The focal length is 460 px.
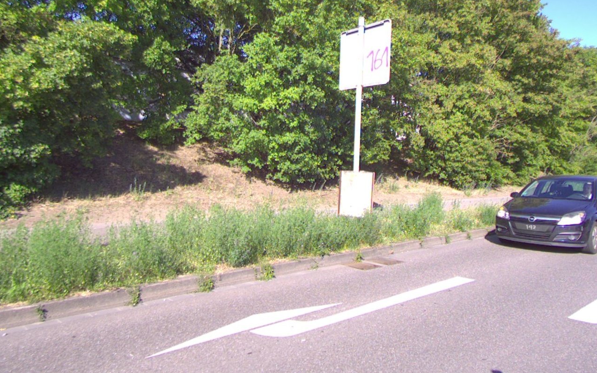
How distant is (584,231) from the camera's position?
9.07m

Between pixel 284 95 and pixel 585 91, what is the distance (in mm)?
30336

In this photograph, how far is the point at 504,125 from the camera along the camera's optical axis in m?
25.8

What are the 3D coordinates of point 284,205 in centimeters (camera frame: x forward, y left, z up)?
(1271, 35, -49)

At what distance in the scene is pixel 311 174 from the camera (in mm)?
16456

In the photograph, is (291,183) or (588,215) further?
(291,183)

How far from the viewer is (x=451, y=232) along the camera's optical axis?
33.3 feet

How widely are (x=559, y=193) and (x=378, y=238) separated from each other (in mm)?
4337

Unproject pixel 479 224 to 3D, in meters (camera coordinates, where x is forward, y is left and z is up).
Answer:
(11.54, -4.29, -0.86)

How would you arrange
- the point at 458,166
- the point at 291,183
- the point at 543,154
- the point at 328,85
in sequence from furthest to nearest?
the point at 543,154 → the point at 458,166 → the point at 291,183 → the point at 328,85

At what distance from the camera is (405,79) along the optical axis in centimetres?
1784

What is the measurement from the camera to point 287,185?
578 inches

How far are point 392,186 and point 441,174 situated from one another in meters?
5.69

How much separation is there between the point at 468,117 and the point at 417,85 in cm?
466

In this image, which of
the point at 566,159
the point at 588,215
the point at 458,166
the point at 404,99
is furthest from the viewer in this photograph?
the point at 566,159

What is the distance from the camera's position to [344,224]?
820 centimetres

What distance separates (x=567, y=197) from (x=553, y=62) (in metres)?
17.2

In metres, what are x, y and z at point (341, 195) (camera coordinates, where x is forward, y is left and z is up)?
(9.52, -0.88, -0.16)

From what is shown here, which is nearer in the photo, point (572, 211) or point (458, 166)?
point (572, 211)

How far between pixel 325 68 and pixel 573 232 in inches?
256

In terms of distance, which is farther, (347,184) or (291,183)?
(291,183)

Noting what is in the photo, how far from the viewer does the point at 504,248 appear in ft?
30.7

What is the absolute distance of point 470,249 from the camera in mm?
9177
